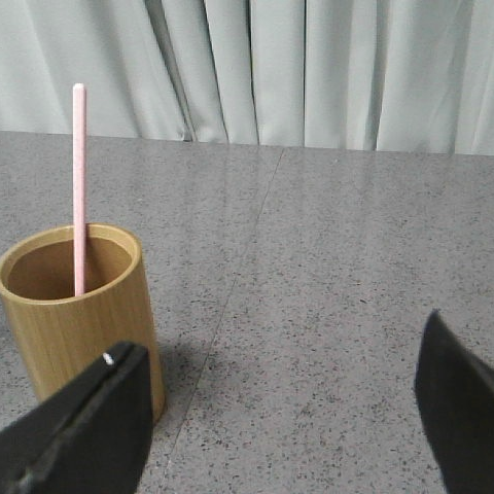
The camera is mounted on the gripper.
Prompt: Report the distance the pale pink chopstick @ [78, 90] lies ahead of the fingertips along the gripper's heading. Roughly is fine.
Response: 200 mm

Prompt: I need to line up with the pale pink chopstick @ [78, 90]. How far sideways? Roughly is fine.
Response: 113 mm to the left

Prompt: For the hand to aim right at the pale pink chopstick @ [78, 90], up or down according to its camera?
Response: up

